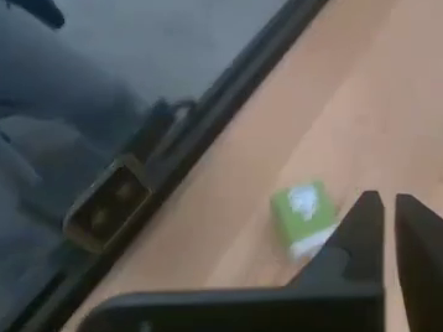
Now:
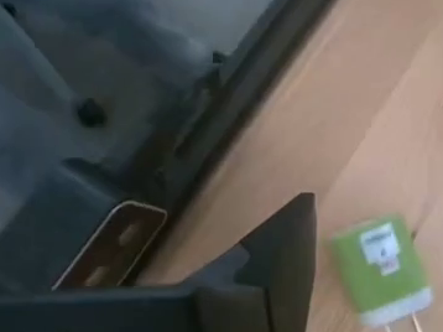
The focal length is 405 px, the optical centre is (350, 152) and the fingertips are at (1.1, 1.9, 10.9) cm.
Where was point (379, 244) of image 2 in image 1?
[300, 199]
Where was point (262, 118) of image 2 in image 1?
[228, 130]
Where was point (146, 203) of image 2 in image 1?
[137, 176]
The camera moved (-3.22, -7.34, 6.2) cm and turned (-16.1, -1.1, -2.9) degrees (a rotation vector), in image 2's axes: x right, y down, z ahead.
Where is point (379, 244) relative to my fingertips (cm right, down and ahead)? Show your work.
Match in image 1: (300, 199)
Lens distortion: small
With the camera's turn undone = (300, 199) rotated by (16.1, 1.1, 2.9) degrees = (308, 82)
Parallax in y = 82 - 244 = -162 px
Pixels from centre = 82 - 152 = -70 px
Depth = (focal length * move down - pixels from centre * move ahead) / parallax = (405 * (-7.34) - (-70) * 6.2) / (-162) = (-2972.7 - (-434)) / (-162) = -2538.7 / (-162) = 15.7 cm
Right of the camera = (x - centre x) * depth / focal length = (379 - 350) * 15.7 / 405 = 1.1 cm
Down from the camera = (y - centre y) * depth / focal length = (244 - 152) * 15.7 / 405 = 3.6 cm
Offset = (right, down, depth) - fingertips = (1.1, 3.6, 15.7) - (1.1, 1.9, 10.9) = (0.0, 1.7, 4.8) cm
Between the fingers? no
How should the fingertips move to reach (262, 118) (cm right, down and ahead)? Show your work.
Match in image 1: (228, 130)
Lens distortion: small
With the camera's turn undone = (228, 130) rotated by (16.1, 1.1, 2.9) degrees = (234, 5)
Parallax in y = 5 - 118 = -113 px
Pixels from centre = 5 - 152 = -147 px
Depth = (focal length * move down - pixels from centre * move ahead) / parallax = (405 * (-7.34) - (-147) * 6.2) / (-113) = (-2972.7 - (-911.4)) / (-113) = -2061.3 / (-113) = 18.2 cm
Right of the camera = (x - centre x) * depth / focal length = (262 - 350) * 18.2 / 405 = -4.0 cm
Down from the camera = (y - centre y) * depth / focal length = (118 - 152) * 18.2 / 405 = -1.5 cm
Offset = (right, down, depth) - fingertips = (-4.0, -1.5, 18.2) - (1.1, 1.9, 10.9) = (-5.1, -3.4, 7.3) cm
Between the fingers? no
